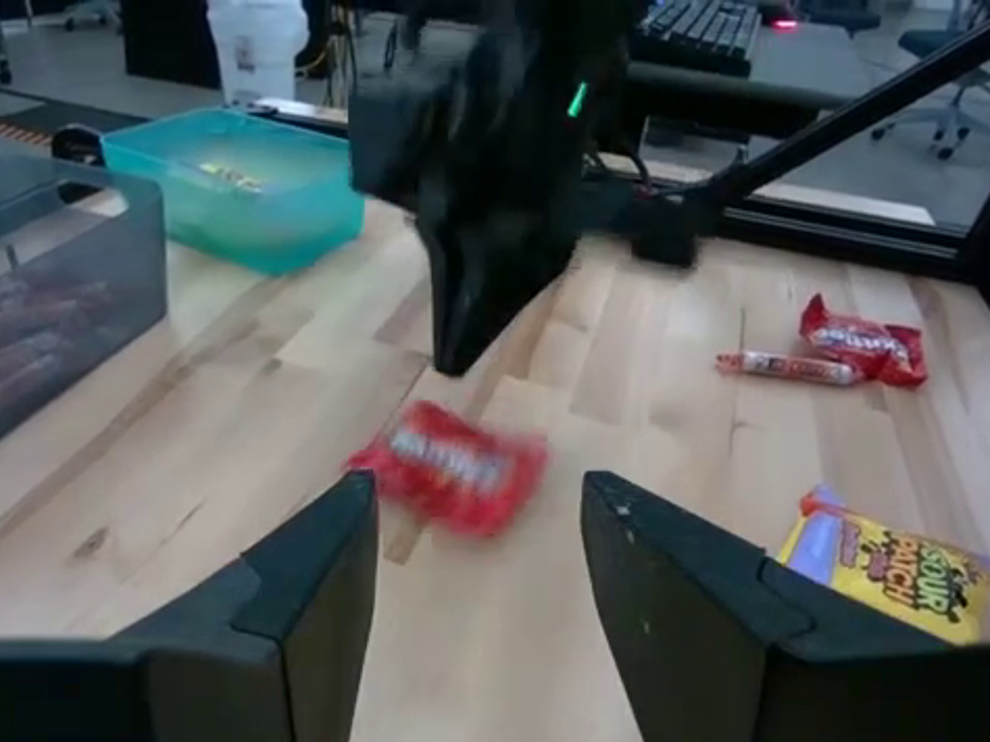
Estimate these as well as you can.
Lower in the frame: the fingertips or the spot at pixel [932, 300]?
the fingertips

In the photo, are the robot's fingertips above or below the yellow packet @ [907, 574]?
above

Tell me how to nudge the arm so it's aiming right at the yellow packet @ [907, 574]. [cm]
18.8 cm right, 11.1 cm down

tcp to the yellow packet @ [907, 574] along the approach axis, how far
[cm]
13.3 cm

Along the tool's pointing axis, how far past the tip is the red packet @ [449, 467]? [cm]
18.1 cm

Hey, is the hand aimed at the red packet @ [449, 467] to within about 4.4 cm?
no

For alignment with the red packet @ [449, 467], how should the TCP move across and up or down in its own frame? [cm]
0.2 cm right, 8.7 cm down

